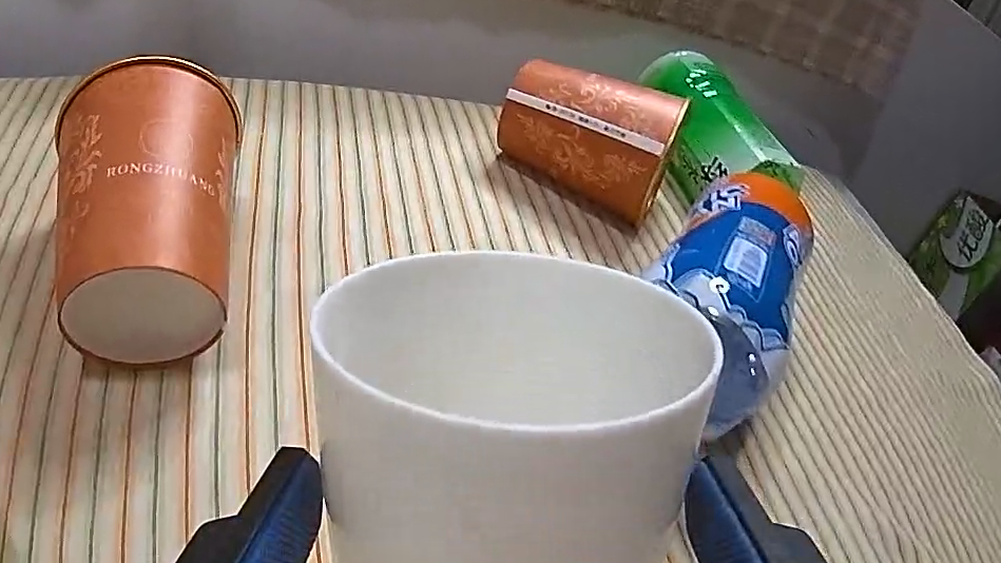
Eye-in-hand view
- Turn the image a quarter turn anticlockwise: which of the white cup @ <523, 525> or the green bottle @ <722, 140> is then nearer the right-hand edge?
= the white cup
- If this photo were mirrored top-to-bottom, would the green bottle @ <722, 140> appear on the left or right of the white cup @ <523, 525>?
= right
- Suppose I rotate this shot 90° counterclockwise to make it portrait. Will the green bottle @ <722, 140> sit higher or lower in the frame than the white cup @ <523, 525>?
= higher
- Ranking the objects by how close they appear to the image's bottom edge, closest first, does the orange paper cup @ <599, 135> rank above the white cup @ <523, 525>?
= no
